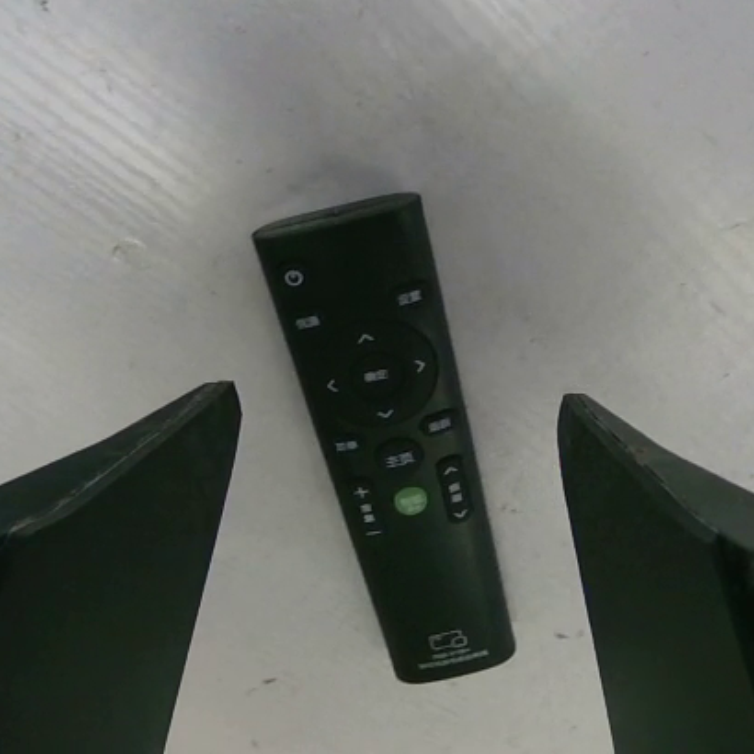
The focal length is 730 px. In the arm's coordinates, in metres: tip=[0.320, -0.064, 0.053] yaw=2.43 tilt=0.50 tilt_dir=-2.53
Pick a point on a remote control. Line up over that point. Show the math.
Remote control: at (346, 267)
Going straight down, the gripper lands at: (385, 350)
Gap right in the picture ≈ -0.008 m
Gap up in the picture ≈ 0.021 m
Picture right, in the arm's axes = (cos(yaw), sin(yaw)) = (cos(2.43), sin(2.43)) = (-0.757, 0.653)
Picture up, in the arm's axes = (-sin(yaw), cos(yaw)) = (-0.653, -0.757)
Move = gap right × picture right + gap up × picture up = -0.008 × (-0.757, 0.653) + 0.021 × (-0.653, -0.757) = (-0.008, -0.021) m
Goal = tip + move = (0.320, -0.064) + (-0.008, -0.021) = (0.312, -0.085) m
Distance to move = √((-0.008)² + (-0.021)²) = 0.022 m
Lined up before the move (within 0.02 m)? 0.022 ≥ 0.02, so no
